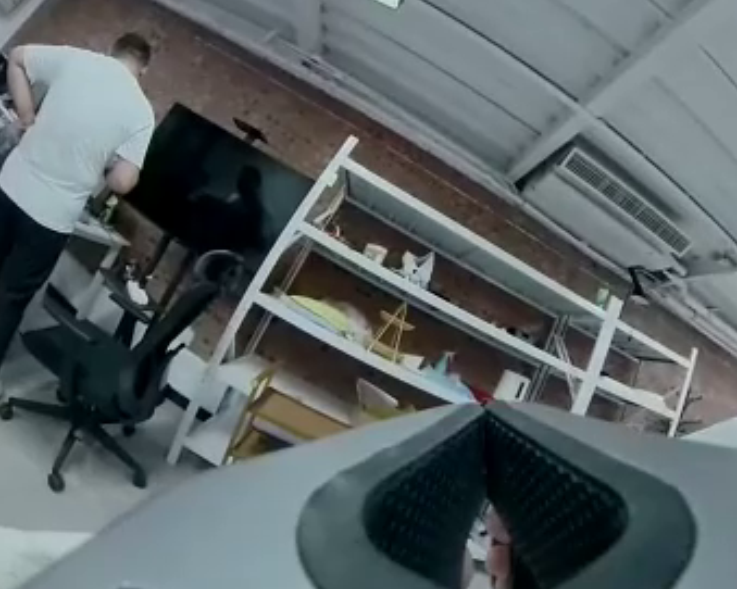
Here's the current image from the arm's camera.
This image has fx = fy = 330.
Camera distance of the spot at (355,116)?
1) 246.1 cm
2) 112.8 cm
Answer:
1) 246.1 cm
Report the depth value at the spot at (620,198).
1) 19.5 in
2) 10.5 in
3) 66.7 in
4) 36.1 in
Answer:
3) 66.7 in
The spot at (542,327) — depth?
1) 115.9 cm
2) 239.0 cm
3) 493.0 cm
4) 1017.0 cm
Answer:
2) 239.0 cm
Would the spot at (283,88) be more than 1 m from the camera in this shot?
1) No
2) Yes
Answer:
2) Yes
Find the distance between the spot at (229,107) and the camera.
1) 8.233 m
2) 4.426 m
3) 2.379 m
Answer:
3) 2.379 m
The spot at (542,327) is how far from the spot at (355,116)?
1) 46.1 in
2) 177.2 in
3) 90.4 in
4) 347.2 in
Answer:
3) 90.4 in
